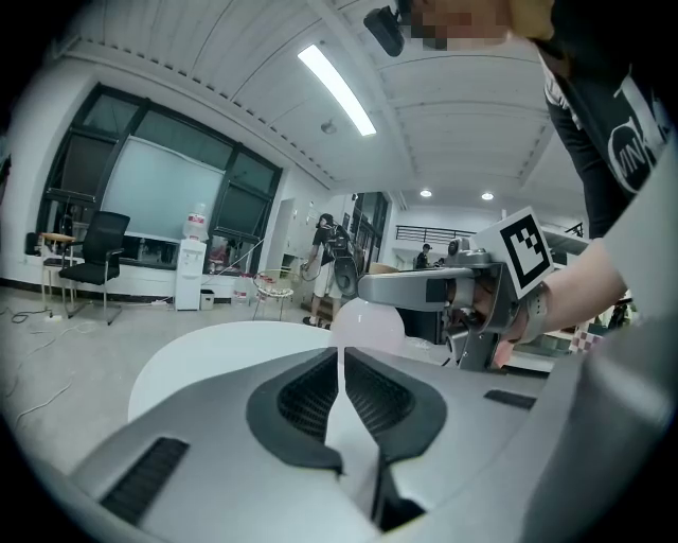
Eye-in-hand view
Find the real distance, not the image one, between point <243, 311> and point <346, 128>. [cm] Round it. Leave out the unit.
296
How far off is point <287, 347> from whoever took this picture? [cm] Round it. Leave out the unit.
40
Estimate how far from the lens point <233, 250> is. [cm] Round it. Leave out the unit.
238
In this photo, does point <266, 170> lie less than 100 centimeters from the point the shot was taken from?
nope
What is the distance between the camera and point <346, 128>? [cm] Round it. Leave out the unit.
184
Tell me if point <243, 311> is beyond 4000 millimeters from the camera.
nope
